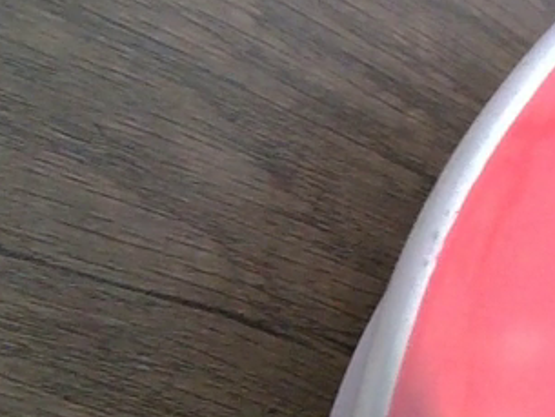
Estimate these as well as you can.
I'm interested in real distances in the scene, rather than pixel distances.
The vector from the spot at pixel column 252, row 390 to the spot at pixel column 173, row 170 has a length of 4 cm.
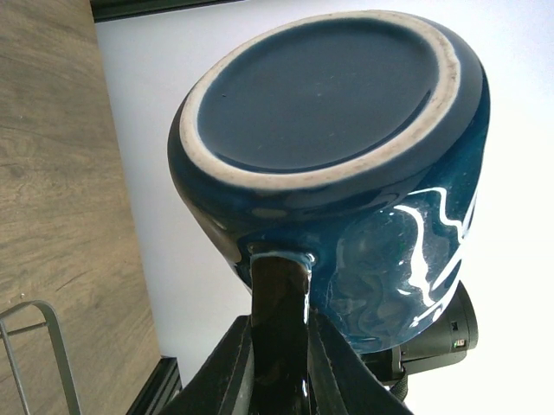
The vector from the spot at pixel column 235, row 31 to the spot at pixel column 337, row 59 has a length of 63 cm.
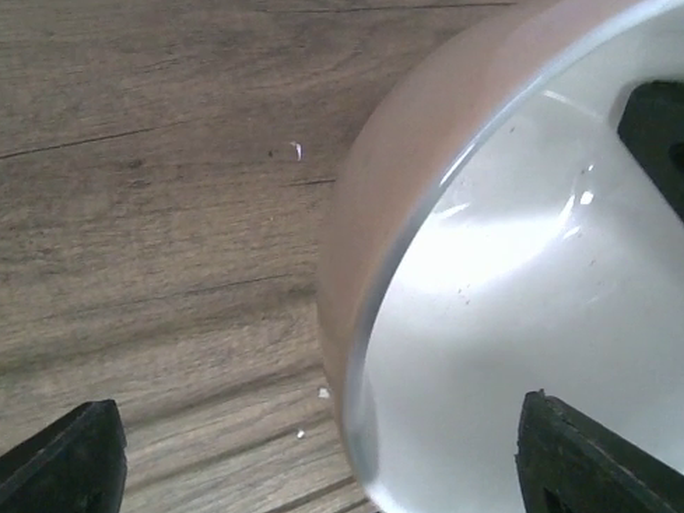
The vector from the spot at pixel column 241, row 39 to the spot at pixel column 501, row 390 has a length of 21 cm.
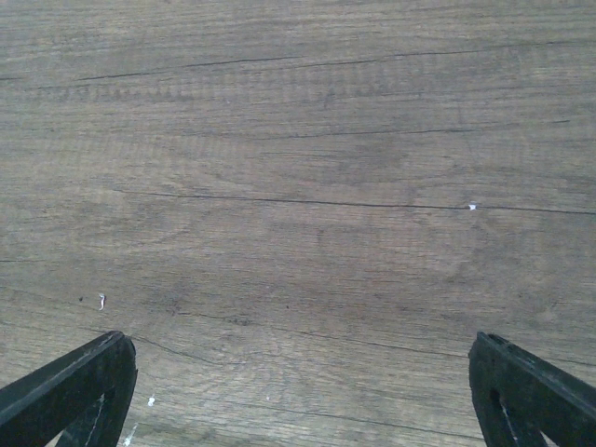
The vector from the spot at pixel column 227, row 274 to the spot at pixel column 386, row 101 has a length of 15 cm.
